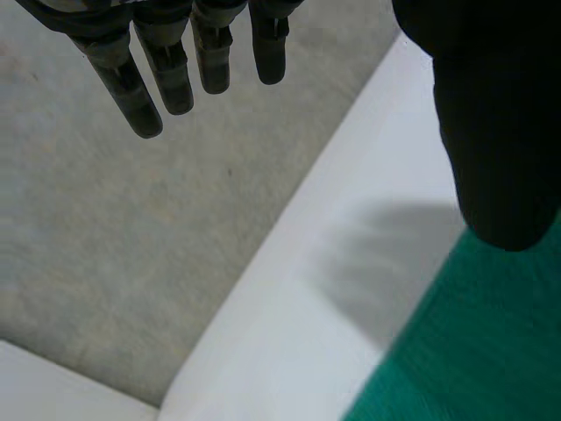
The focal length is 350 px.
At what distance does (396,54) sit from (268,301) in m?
0.388

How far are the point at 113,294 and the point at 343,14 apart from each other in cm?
53.8

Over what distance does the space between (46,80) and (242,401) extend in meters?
0.458

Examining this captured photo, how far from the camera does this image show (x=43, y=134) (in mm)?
451

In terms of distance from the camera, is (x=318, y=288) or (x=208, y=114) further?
(x=208, y=114)

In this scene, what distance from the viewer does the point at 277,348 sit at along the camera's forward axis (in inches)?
11.75

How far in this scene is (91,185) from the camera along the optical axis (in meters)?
0.471

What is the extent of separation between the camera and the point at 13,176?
0.449 m

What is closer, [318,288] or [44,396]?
[318,288]

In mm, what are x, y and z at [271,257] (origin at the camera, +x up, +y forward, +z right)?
(-58, 454, -13)

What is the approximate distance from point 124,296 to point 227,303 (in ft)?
0.488

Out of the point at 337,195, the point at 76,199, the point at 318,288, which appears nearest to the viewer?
the point at 318,288

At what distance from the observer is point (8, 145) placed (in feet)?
1.456

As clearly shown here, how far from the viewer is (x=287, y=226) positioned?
1.548ft

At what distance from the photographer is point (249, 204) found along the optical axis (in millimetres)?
521

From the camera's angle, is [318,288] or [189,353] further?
[189,353]

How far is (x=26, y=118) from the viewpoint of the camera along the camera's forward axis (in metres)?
0.445

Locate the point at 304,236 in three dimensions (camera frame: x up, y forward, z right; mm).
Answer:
(-26, 396, 27)

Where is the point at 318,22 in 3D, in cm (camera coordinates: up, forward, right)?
(28.6, 51.2, 5.6)

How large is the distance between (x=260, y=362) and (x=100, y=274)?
301 mm

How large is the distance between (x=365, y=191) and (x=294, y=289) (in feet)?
0.383

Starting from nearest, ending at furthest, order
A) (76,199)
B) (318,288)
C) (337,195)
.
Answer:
(318,288) < (337,195) < (76,199)

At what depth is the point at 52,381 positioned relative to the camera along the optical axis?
445 mm
